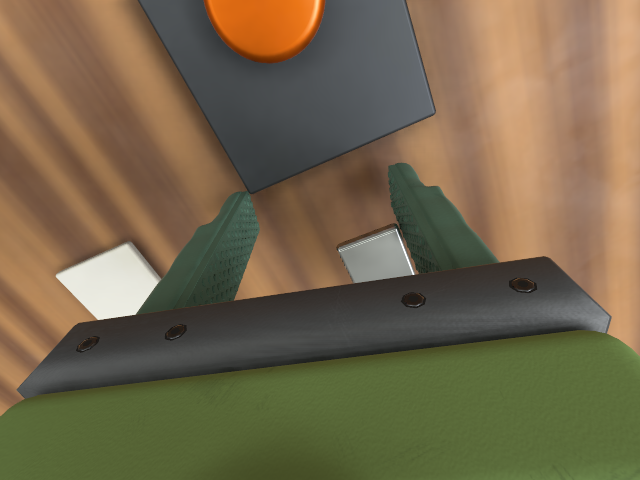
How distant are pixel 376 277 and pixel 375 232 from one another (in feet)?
0.077

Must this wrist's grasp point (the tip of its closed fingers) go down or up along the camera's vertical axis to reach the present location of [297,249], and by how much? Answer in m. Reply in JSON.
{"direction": "down", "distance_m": 0.028}

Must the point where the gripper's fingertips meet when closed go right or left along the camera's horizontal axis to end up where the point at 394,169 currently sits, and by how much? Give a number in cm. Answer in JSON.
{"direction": "right", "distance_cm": 3.6}

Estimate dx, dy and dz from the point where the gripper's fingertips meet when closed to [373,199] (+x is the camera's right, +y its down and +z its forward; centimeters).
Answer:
(3.1, -0.2, 1.6)

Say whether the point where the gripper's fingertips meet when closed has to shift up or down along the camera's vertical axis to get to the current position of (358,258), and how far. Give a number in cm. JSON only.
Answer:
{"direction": "down", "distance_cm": 3.1}

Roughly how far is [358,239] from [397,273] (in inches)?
1.02

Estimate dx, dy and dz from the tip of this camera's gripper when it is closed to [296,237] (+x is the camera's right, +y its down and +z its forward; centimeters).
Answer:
(-1.5, 2.0, 2.9)

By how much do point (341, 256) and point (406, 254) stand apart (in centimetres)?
3.0

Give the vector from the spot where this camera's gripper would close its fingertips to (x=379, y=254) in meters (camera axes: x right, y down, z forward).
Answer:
(0.027, 0.029, -0.026)

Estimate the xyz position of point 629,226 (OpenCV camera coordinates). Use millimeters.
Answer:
(186, -8, 206)

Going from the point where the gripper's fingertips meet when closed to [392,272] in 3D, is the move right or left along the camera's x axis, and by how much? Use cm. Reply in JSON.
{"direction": "right", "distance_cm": 3.4}

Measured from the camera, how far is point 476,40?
0.161 meters

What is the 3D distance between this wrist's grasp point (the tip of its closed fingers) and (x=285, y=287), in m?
0.076

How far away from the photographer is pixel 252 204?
18.4 cm

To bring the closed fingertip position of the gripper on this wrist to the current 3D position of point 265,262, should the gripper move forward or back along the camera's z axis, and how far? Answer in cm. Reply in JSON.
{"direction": "forward", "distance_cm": 3.8}

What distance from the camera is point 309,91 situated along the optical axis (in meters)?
0.155

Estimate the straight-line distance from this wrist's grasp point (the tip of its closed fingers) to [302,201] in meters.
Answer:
0.020

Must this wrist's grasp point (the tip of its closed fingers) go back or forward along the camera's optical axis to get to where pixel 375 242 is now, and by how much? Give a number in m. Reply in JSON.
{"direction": "back", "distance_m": 0.029}

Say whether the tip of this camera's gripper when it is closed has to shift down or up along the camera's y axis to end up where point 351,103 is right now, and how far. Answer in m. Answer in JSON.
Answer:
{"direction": "up", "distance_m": 0.040}

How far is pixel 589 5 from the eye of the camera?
0.154 meters
